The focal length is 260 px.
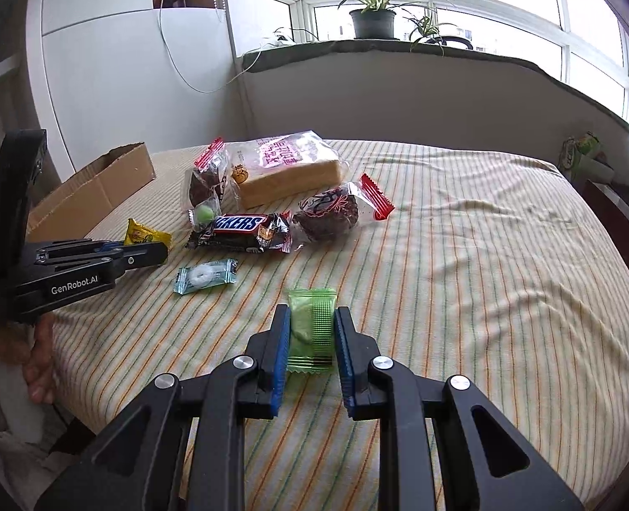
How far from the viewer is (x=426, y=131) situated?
2.074 ft

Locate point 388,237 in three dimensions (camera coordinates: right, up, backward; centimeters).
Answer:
(5.5, 1.3, -18.7)

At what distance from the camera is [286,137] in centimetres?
26.4

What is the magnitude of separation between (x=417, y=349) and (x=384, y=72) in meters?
0.72

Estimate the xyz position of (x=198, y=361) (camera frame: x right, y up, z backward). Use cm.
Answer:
(-6.4, -5.9, -12.4)

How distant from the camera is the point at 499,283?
0.457 ft

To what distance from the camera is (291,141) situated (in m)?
0.26

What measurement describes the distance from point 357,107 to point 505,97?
0.46 metres

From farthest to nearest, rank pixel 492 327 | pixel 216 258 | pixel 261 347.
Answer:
pixel 216 258
pixel 492 327
pixel 261 347

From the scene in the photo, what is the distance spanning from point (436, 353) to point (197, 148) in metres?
0.48

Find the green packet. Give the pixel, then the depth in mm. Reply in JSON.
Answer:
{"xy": [311, 328], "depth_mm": 115}

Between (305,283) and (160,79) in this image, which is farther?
(160,79)

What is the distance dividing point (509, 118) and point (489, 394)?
2.561 ft

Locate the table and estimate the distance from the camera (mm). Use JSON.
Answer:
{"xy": [475, 277], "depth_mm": 146}

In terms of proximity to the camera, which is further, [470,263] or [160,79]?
[160,79]

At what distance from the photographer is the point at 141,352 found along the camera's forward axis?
127 millimetres

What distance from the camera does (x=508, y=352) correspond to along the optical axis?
0.10 meters

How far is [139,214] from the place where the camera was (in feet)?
0.85

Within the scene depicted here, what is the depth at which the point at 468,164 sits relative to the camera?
0.27 m
